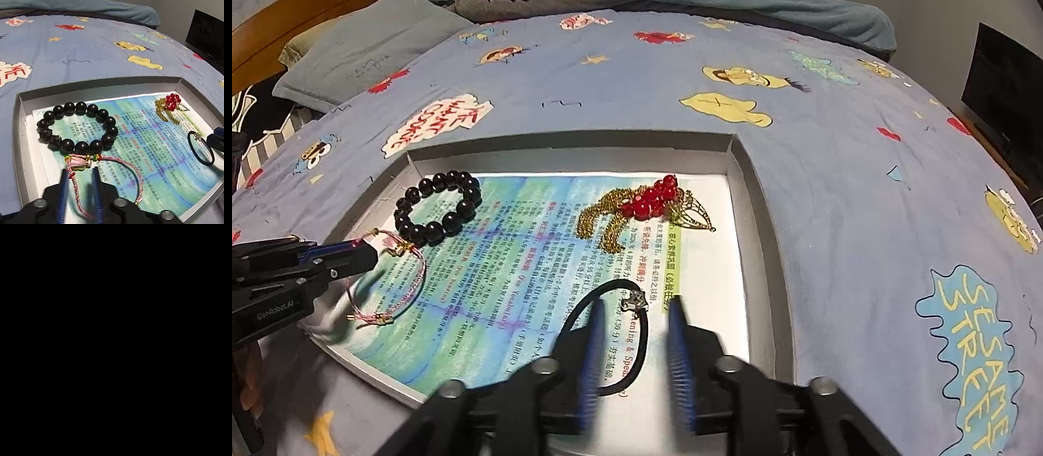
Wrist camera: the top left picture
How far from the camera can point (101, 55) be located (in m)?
0.368

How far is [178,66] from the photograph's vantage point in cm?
47.5

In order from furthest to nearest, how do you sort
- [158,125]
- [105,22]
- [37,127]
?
[105,22], [158,125], [37,127]

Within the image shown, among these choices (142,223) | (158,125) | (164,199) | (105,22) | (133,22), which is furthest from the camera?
(133,22)

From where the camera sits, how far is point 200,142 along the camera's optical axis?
0.698 ft

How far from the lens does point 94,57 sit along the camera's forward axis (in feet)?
1.156

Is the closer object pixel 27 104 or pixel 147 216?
pixel 147 216

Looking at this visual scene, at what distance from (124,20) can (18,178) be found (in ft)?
3.894

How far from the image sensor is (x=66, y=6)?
83.1 centimetres

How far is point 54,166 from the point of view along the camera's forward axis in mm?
133

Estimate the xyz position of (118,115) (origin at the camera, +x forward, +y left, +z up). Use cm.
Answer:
(21.1, -1.0, -0.5)

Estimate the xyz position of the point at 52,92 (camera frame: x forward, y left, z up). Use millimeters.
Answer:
(183, 72, 25)

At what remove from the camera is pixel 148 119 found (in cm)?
22.0

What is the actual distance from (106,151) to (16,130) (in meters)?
0.095

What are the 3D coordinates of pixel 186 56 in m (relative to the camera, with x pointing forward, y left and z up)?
(0.662, -0.366, 0.275)

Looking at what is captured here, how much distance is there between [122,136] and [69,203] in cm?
9.9

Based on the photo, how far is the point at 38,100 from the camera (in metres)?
0.176

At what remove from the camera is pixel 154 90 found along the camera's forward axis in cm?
27.4

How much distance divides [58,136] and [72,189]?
56 mm

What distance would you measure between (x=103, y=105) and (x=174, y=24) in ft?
6.878

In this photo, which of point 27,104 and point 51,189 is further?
point 27,104

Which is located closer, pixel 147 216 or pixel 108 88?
pixel 147 216

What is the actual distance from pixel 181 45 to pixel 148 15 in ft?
1.374
